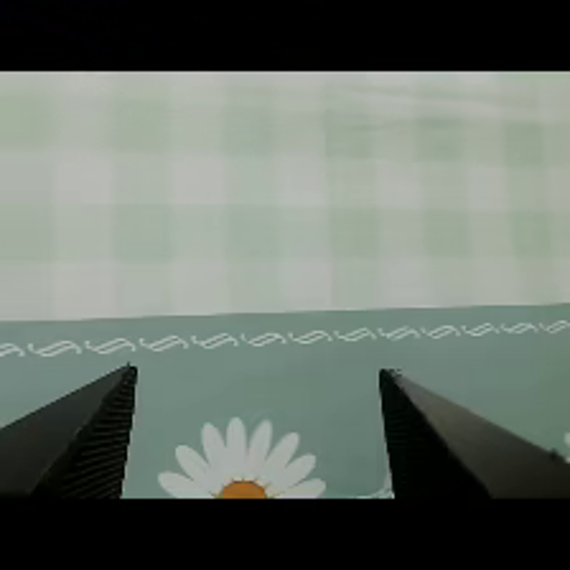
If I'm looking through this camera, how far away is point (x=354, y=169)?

0.469 meters.

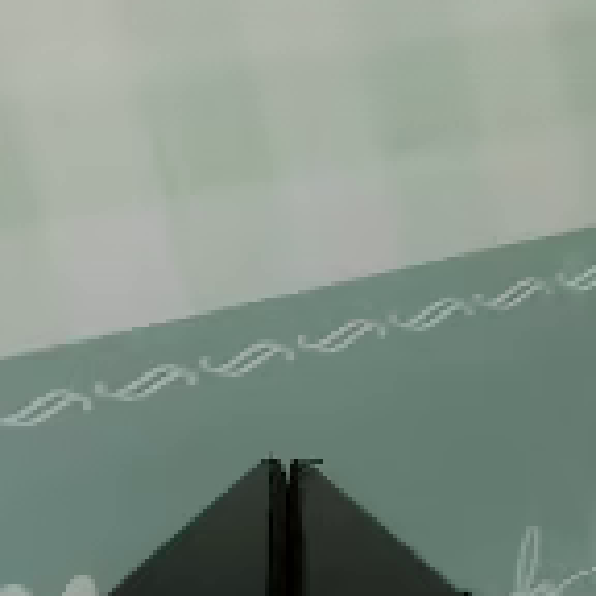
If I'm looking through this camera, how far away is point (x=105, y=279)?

0.315 meters.

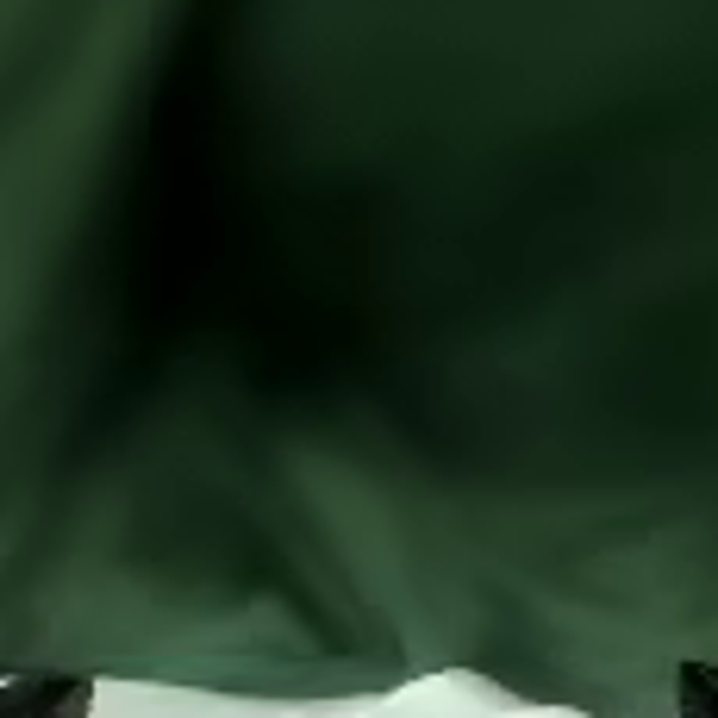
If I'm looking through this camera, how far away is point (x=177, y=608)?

0.183 meters.

